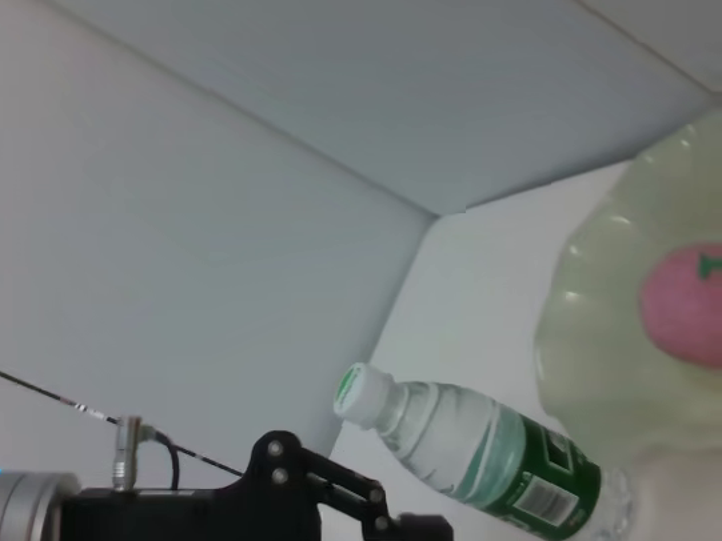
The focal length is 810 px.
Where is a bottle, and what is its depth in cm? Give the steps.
Pixel: (474, 449)
Endpoints: (340, 383), (629, 527)
Size in the image = sqrt((629 - 340)^2 + (527 - 383)^2) = 323 px
True size ≈ 18.1 cm
Depth = focal length * true size / size in the image = 810 * 18.1 / 323 = 45.4 cm
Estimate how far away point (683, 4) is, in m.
0.472
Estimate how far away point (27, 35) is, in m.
0.812
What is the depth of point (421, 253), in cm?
91.6
